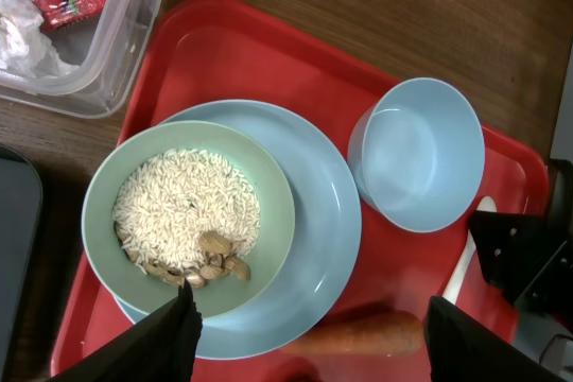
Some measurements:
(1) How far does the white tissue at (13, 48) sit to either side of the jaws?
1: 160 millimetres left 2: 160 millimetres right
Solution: 1
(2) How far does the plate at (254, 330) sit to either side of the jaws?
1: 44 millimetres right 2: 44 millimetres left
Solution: 2
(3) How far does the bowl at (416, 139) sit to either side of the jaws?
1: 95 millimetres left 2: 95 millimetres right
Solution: 2
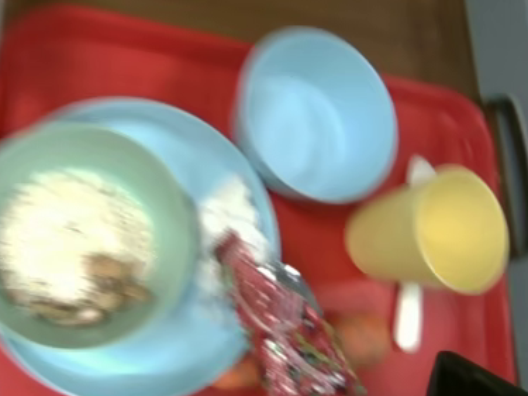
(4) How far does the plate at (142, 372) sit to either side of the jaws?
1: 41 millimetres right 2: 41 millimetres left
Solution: 2
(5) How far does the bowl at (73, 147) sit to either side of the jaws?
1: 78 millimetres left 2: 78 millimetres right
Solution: 1
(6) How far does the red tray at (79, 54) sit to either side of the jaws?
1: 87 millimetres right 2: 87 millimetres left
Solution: 2
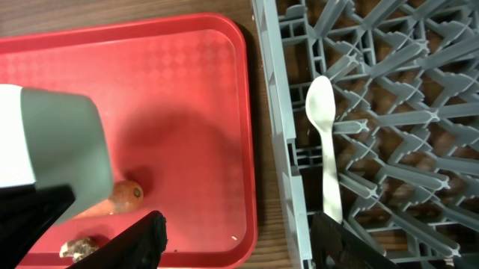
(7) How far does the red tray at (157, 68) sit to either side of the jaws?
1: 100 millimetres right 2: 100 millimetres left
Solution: 2
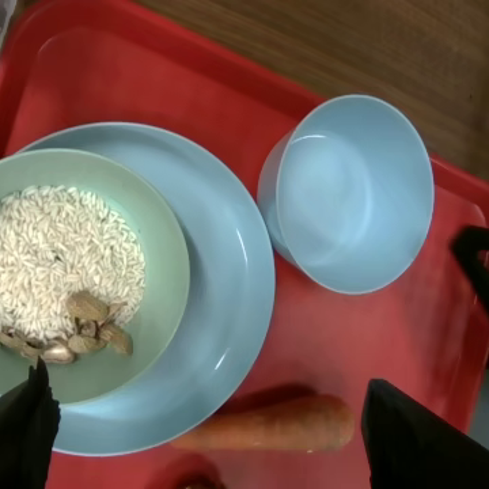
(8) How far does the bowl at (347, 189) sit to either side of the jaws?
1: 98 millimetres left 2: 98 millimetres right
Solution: 2
